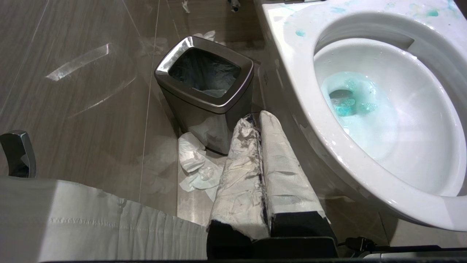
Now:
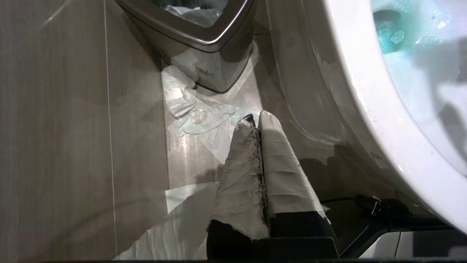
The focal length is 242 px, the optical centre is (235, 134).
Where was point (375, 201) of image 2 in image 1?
[362, 238]
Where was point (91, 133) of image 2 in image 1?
[131, 162]
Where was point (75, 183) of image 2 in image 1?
[118, 192]
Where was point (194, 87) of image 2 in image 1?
[204, 149]
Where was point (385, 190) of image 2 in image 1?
[377, 241]
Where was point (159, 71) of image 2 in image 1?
[177, 138]
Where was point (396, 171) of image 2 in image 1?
[342, 168]
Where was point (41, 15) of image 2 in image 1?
[120, 84]
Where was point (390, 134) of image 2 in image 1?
[335, 145]
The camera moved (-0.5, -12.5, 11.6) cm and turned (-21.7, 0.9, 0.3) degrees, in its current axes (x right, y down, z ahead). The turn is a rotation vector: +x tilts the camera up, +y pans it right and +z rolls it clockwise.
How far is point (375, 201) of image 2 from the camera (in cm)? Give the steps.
In image 1: (362, 238)
Lens distortion: small
Without the rotation = (362, 238) rotated by (21.7, -0.9, -0.3) degrees = (348, 140)
Parallax in y = 140 - 201 = -61 px
Pixels from centre = 140 - 134 = 6 px
Depth = (focal length * move down - pixels from centre * move ahead) / parallax = (242 * (-12.5) - 6 * 11.6) / (-61) = (-3025 - 69.6) / (-61) = -3094.6 / (-61) = 50.7 cm
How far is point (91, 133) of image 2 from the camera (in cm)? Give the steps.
In image 1: (131, 162)
Lens distortion: small
Without the rotation = (131, 162) rotated by (21.7, -0.9, -0.3) degrees = (123, 69)
Parallax in y = 69 - 133 = -64 px
Pixels from centre = 69 - 134 = -65 px
Depth = (focal length * move down - pixels from centre * move ahead) / parallax = (242 * (-12.5) - (-65) * 11.6) / (-64) = (-3025 - (-754)) / (-64) = -2271 / (-64) = 35.5 cm
